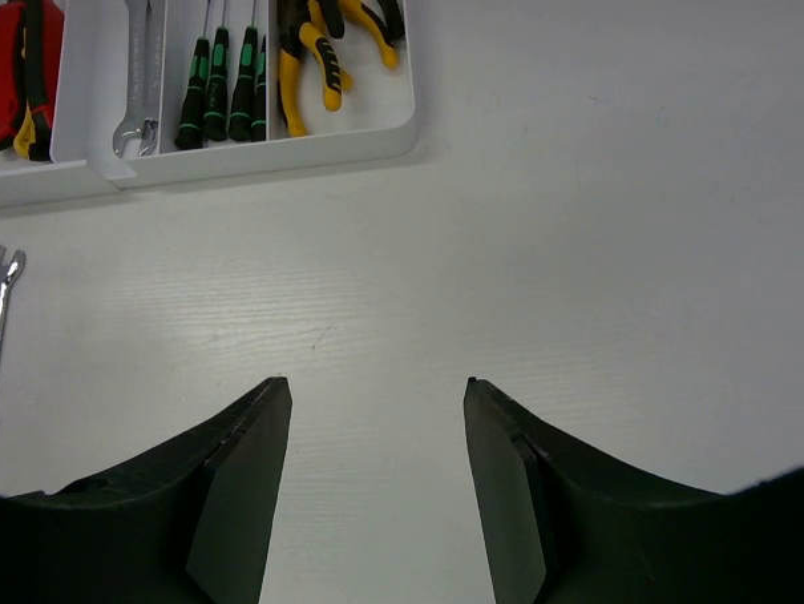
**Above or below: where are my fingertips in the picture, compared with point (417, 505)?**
Above.

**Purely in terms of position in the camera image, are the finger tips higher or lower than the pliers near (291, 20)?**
Lower.

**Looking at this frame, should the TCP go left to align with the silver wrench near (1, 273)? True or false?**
True.

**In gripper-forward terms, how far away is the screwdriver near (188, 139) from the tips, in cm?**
About 26.8 centimeters.

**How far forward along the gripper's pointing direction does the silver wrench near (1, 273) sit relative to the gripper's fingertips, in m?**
About 0.200 meters.

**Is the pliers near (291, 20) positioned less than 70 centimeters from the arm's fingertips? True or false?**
True.

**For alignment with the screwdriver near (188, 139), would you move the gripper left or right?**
Left.

